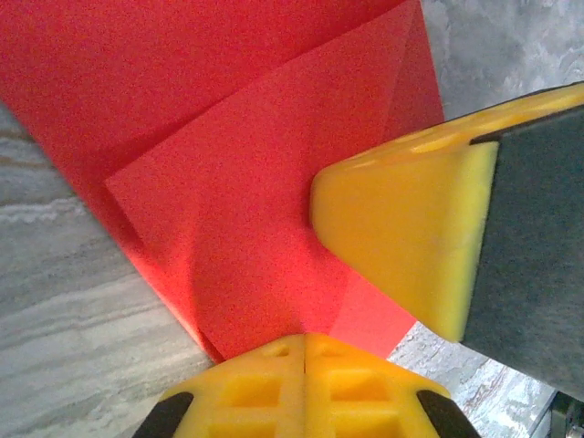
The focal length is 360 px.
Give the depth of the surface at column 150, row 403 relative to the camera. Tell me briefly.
Looks like 7.2 cm.
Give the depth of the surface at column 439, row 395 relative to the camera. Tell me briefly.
Looks like 6.1 cm.
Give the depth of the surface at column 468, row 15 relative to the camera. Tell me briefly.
Looks like 11.3 cm.
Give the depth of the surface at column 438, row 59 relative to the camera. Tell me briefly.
Looks like 10.8 cm.
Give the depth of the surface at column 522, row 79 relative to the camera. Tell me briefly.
Looks like 14.2 cm.
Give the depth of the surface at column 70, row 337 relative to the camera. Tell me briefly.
Looks like 6.1 cm.
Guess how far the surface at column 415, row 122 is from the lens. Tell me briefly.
Looks like 10.6 cm.
